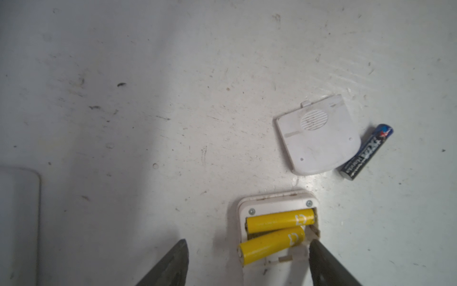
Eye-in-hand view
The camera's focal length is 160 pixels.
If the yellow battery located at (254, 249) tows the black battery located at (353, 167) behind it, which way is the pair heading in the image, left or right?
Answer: left
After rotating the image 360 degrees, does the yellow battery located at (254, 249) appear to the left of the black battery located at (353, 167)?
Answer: yes
